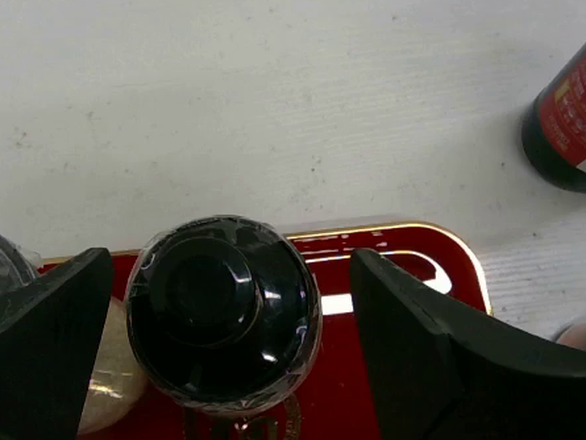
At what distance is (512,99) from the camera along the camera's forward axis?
0.302 meters

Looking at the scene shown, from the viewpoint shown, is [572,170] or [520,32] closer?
[572,170]

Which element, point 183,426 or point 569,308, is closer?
point 183,426

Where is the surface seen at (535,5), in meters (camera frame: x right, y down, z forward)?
(0.148, -0.131, 0.323)

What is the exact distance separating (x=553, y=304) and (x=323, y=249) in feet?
0.385

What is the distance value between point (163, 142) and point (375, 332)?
0.198m

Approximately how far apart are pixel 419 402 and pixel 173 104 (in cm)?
24.0

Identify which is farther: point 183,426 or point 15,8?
point 15,8

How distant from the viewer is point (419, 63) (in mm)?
308

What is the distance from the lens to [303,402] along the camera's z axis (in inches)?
9.65

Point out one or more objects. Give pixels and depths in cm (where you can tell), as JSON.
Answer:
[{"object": "black-lidded shaker", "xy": [223, 308], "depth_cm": 11.7}, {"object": "red tray", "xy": [411, 262]}]

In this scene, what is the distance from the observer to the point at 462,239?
27.6 cm

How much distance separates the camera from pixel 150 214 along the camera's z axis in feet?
0.897

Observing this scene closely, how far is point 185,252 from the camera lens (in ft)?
0.391

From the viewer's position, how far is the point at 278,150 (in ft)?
0.942

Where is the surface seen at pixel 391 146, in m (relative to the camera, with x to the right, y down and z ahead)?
(0.054, -0.041, 0.290)

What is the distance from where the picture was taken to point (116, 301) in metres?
0.231

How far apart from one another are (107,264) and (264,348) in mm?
52
